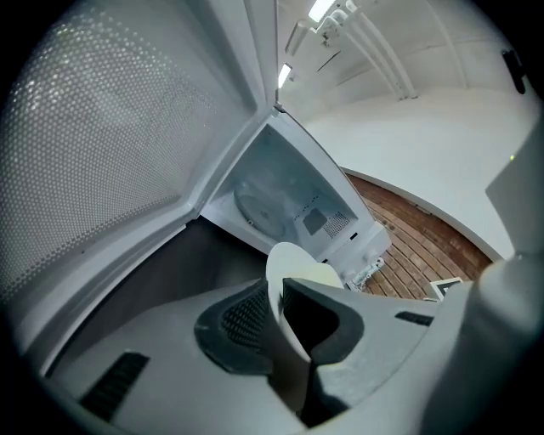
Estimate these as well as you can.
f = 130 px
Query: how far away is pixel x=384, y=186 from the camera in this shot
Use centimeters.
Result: Around 81.3 cm.
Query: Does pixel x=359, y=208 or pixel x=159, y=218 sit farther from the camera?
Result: Pixel x=359, y=208.
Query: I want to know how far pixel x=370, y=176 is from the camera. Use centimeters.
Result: Around 90.5 cm.
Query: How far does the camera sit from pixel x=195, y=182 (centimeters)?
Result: Around 15.4 cm.
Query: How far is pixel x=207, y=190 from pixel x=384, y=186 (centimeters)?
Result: Around 118.3 cm.
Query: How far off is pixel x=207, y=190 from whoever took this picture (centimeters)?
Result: Around 19.1 cm.
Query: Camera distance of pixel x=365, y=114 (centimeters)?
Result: Around 134.5 cm.
